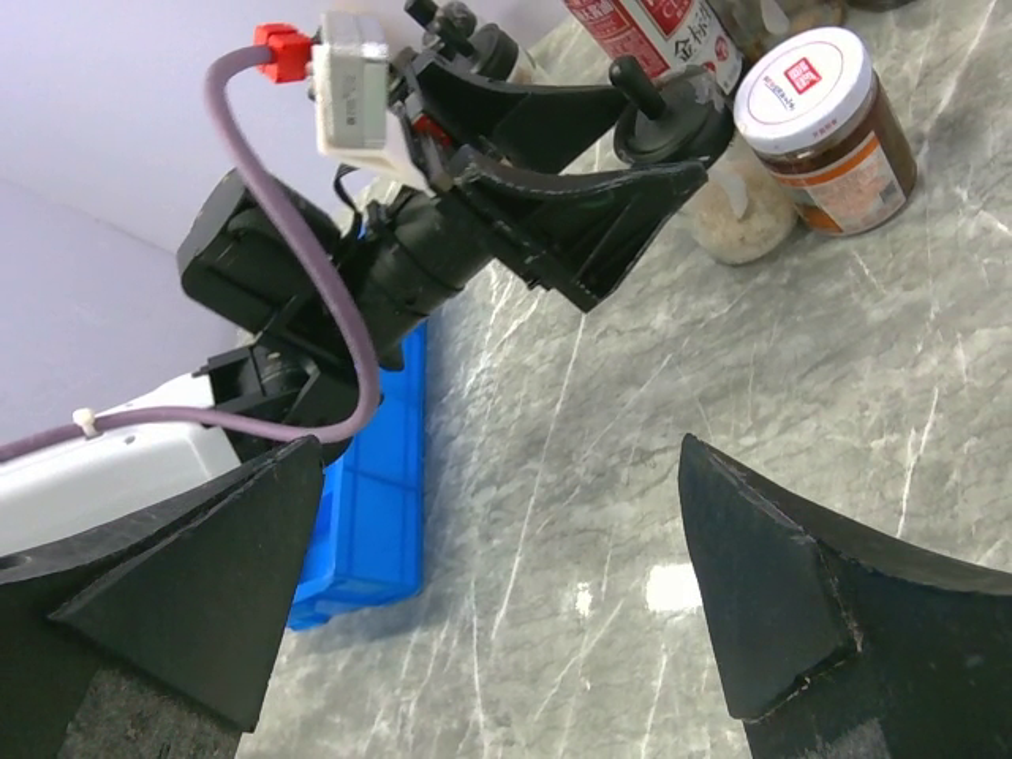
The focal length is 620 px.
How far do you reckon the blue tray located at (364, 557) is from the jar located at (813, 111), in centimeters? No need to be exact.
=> 39 cm
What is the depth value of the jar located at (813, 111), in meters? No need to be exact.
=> 0.28 m
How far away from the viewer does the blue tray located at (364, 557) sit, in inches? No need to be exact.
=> 18 in
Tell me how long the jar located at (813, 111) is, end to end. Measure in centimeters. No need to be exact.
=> 11 cm
